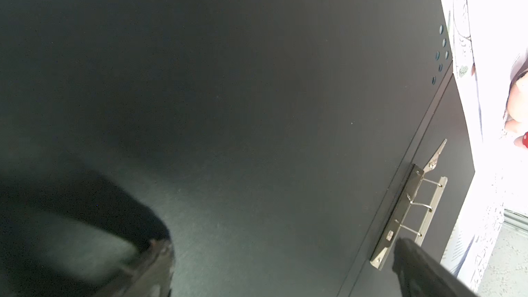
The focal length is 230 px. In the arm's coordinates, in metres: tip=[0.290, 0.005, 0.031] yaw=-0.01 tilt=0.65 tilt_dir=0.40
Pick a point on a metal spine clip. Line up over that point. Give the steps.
Metal spine clip: at (406, 203)
Where the gripper would land: (249, 214)
Error right in the image ≈ 0.165 m
Error up in the image ≈ -0.051 m, after correcting for the viewing angle (in raw pixels, the point is above the landing spot)
Image right, in the arm's axes = (cos(yaw), sin(yaw)) = (cos(-0.01), sin(-0.01)) = (1.000, -0.010)
Image up, in the arm's axes = (-sin(yaw), cos(yaw)) = (0.010, 1.000)
Move = error right * image right + error up * image up = 0.165 * (1.000, -0.010) + (-0.051) * (0.010, 1.000) = (0.164, -0.053) m
Target = tip + move = (0.290, 0.005) + (0.164, -0.053) = (0.454, -0.048) m
Distance to move = sqrt(0.164^2 + (-0.053)^2) = 0.172 m
Lined up to begin with (within 0.02 m)? 0.172 >= 0.02, so no
